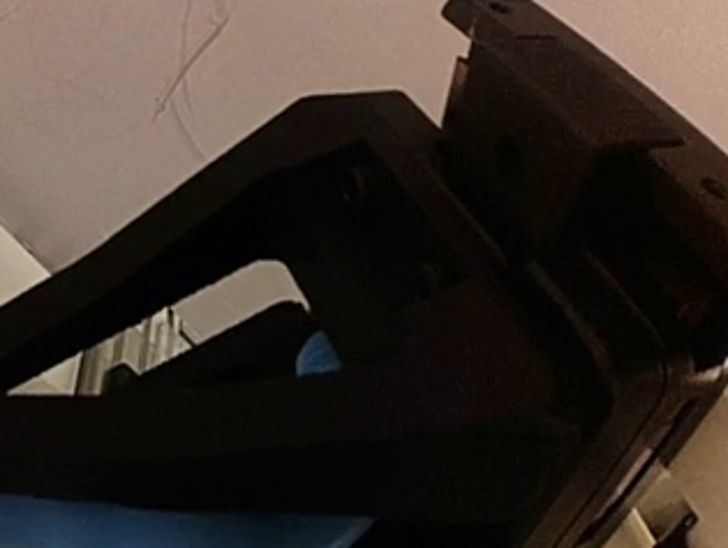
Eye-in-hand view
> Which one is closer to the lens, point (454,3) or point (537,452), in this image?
Point (537,452), by the look of it.
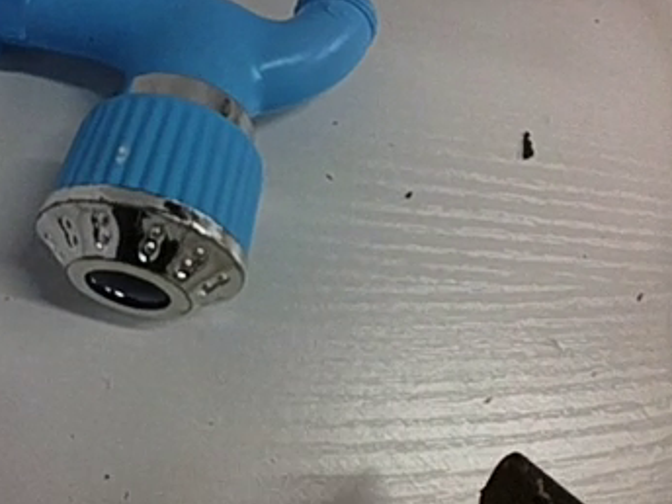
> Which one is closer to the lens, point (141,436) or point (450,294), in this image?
Point (141,436), by the look of it.
